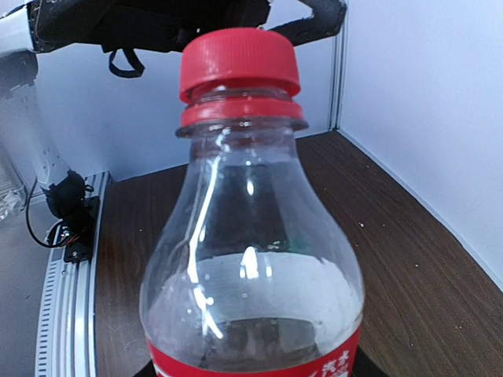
### If I want the fingers aimed exactly at the bottle at (x=252, y=287), how do I shift them without going forward? Reply in plain English.
0.2 cm to the left and 4.4 cm up to line up with the bottle at (x=252, y=287).

### How far is the red cap displaced vertically from the end effector's aim, in the end effector frame? Reply in plain English.
Go 9.1 cm up.

### left/right distance from the fingertips to the red cap
Reply in plain English.
About 0.7 cm to the left.

